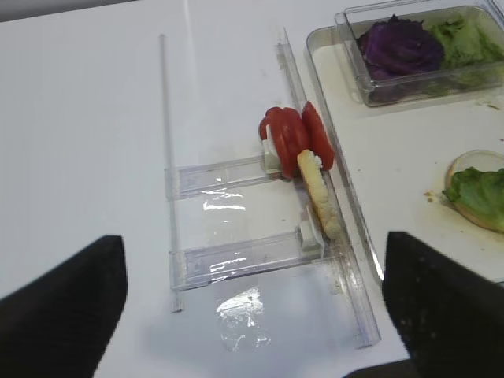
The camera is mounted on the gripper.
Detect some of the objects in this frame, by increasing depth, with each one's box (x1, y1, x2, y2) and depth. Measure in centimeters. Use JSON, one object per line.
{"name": "bread slice", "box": [298, 150, 341, 239], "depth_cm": 35.1}
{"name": "green lettuce", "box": [443, 167, 504, 232], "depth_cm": 38.3}
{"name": "red tomato", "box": [302, 102, 335, 170], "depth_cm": 39.0}
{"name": "red tomato", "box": [284, 108, 310, 161], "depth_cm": 39.3}
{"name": "red tomato", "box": [267, 108, 297, 179], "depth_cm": 39.3}
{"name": "round bread slice", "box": [445, 150, 504, 232], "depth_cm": 41.3}
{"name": "clear plastic container", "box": [160, 30, 380, 347], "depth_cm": 41.9}
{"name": "white plastic tray", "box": [307, 27, 504, 281], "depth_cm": 44.0}
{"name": "purple cabbage", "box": [358, 15, 444, 80], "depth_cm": 46.7}
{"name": "green lettuce", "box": [428, 16, 504, 87], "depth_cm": 48.9}
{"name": "clear plastic container", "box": [335, 0, 504, 107], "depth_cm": 51.2}

